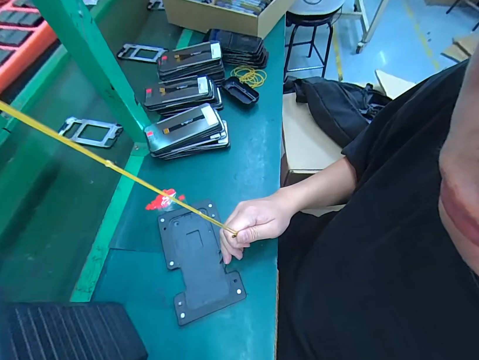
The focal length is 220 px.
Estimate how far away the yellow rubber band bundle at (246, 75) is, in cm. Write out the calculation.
Opposite edges: (235, 67), (264, 83)
True size ≈ 9.3 cm
Apparent size = √((264 − 235)² + (83 − 67)²) = 33 px
Distance = focal length × true size / apparent size = 220 × 9.3 / 33 = 62.0 cm
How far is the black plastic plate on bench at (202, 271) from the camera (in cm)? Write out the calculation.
Opposite edges: (178, 208), (213, 312)
True size ≈ 19.2 cm
Apparent size = √((213 − 178)² + (312 − 208)²) = 110 px
Distance = focal length × true size / apparent size = 220 × 19.2 / 110 = 38.4 cm
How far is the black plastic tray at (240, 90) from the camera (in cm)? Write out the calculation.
Opposite edges: (225, 79), (256, 102)
True size ≈ 10.1 cm
Apparent size = √((256 − 225)² + (102 − 79)²) = 39 px
Distance = focal length × true size / apparent size = 220 × 10.1 / 39 = 57.0 cm
